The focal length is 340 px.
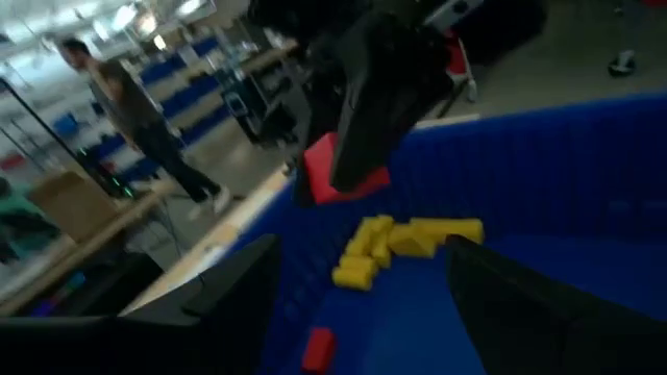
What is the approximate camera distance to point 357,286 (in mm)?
557

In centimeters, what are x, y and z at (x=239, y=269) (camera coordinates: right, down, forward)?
(-2.2, 1.8, 7.7)

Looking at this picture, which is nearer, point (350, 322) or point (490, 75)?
point (350, 322)

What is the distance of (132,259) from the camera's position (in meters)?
1.698

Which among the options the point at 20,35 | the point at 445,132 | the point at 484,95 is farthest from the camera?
the point at 20,35

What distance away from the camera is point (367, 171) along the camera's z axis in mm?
175

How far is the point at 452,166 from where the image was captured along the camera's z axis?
49.1cm

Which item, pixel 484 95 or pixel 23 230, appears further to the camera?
pixel 484 95

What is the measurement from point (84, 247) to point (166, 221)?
1.830 feet

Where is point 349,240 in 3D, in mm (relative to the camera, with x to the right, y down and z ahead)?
(26, 92, 628)

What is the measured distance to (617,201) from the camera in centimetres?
41.2

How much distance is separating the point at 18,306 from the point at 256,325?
7.364ft

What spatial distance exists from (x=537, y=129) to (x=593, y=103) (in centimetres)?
5.9

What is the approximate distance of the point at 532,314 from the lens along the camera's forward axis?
0.068 meters

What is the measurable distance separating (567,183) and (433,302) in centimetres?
24.0

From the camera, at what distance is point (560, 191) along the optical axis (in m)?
0.437

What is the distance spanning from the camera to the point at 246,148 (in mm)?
4616

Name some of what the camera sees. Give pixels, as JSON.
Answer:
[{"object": "person", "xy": [137, 119]}]
